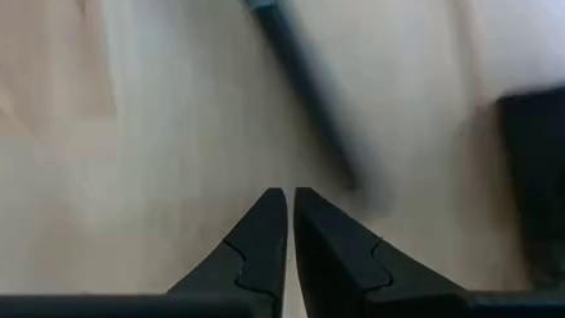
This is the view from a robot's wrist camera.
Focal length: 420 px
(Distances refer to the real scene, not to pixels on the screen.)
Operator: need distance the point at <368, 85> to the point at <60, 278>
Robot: 3.8 inches
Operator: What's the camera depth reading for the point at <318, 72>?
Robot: 4.6 inches
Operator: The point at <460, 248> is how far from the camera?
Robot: 4.8 inches
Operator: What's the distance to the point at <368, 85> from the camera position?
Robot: 4.7 inches
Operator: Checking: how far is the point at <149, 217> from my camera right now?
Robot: 4.2 inches
